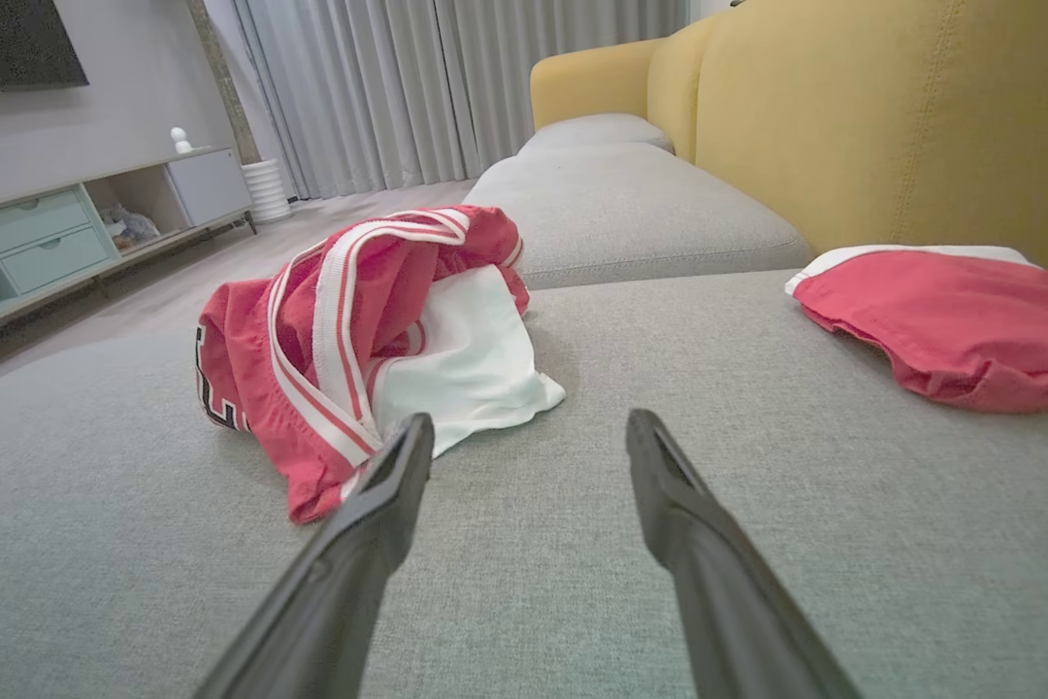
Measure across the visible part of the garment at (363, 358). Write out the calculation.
Physical size ~ 19.7 cm
Edge pixels: (221, 424), (523, 284)
Size in pixels = sqrt((523 - 221)**2 + (424 - 284)**2) = 333 px
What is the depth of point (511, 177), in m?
1.09
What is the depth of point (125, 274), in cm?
246.7
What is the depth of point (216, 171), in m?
2.55
